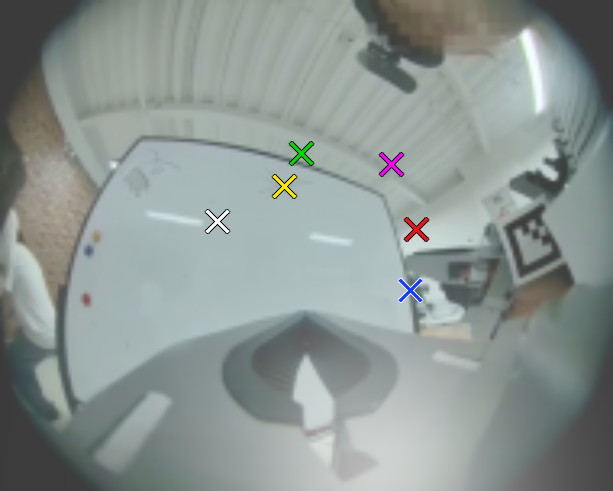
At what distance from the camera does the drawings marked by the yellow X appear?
About 478mm.
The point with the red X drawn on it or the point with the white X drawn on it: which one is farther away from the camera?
The point with the red X drawn on it.
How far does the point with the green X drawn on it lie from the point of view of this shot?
About 1927mm.
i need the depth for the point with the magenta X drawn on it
About 2011mm.
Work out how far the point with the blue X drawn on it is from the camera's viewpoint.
About 550mm.
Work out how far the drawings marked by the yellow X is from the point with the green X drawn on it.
About 1850mm.
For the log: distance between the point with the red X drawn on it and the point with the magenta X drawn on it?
About 1752mm.
